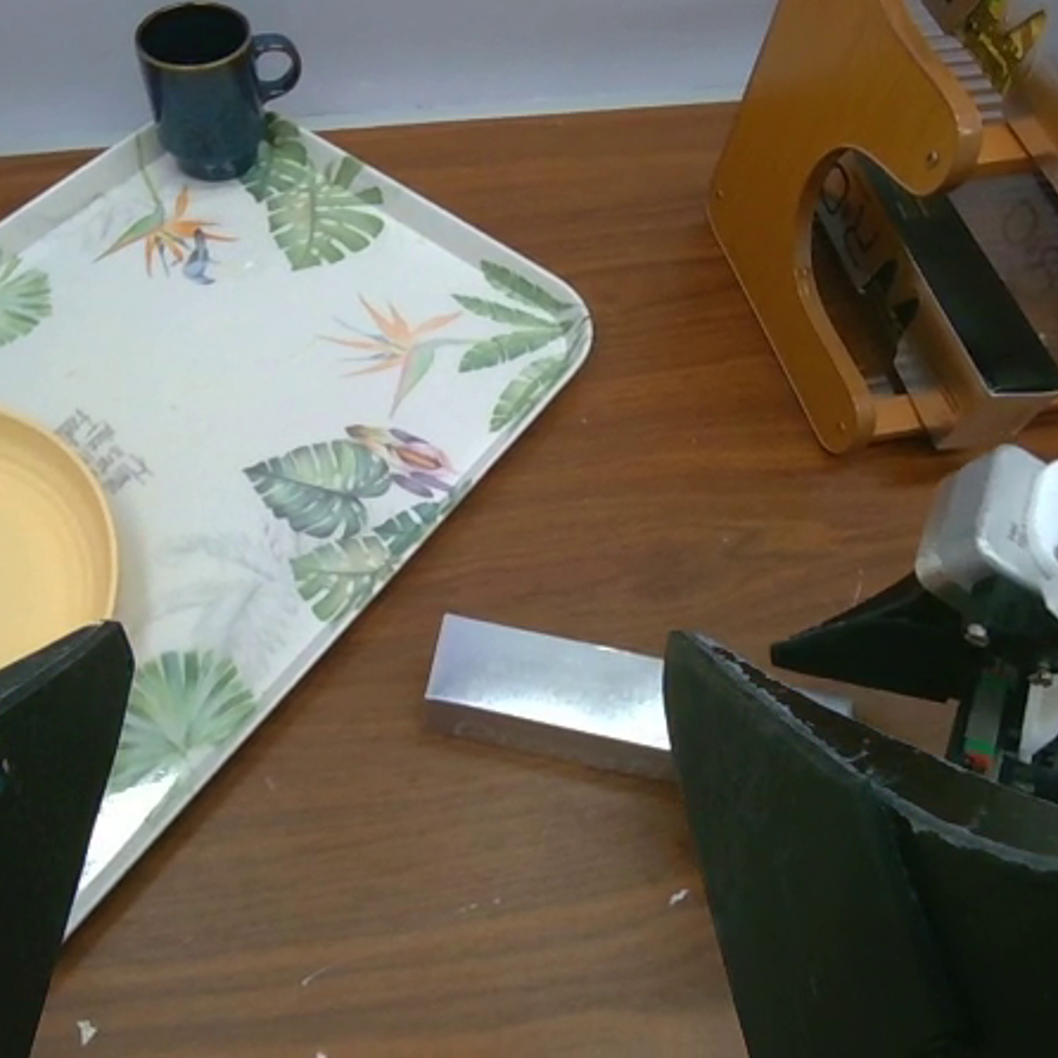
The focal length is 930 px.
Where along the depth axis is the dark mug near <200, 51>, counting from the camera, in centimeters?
52
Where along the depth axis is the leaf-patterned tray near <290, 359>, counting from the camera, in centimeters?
49
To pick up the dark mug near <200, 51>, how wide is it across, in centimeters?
8
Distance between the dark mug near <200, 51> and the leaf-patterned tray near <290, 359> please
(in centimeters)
19
